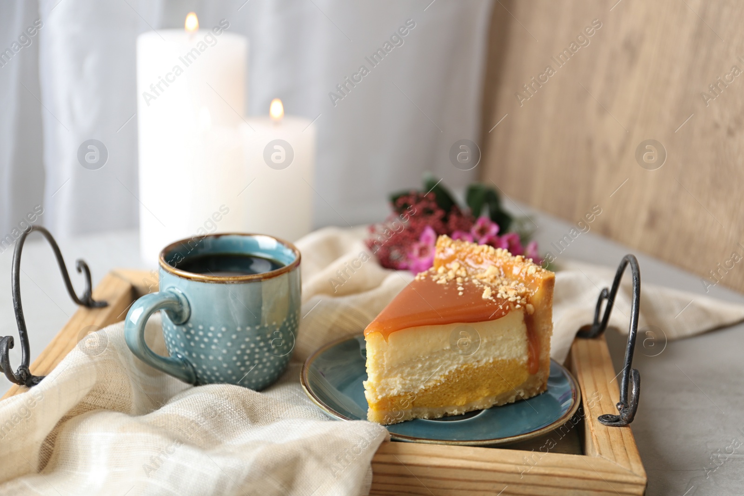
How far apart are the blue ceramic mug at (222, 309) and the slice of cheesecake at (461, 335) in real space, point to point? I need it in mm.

137mm.

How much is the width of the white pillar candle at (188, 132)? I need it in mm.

76mm.

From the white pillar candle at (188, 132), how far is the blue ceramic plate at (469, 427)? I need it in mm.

343mm.

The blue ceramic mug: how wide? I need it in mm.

98mm.

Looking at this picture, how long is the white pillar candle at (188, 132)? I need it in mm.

191mm.

